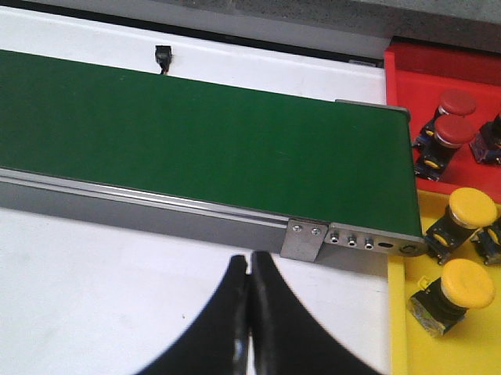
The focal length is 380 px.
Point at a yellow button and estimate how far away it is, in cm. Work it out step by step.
Pixel: (466, 283)
Edges: (441, 283), (493, 283)
Span in pixels = 493 - 441 = 52 px
True span ≈ 3.7 cm
Distance from the camera = focal length × true span / span in pixels = 380 × 3.7 / 52 = 27.0 cm
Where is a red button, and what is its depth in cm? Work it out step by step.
Pixel: (455, 129)
Edges: (435, 129), (474, 129)
Span in pixels = 474 - 435 = 39 px
True span ≈ 3.7 cm
Distance from the camera = focal length × true span / span in pixels = 380 × 3.7 / 39 = 36.1 cm
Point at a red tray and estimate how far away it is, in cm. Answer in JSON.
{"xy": [419, 70], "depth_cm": 54.5}
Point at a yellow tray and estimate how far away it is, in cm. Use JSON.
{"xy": [468, 349], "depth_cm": 32.7}
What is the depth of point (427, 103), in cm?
51.3
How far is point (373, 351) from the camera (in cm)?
32.4
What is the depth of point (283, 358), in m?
0.06
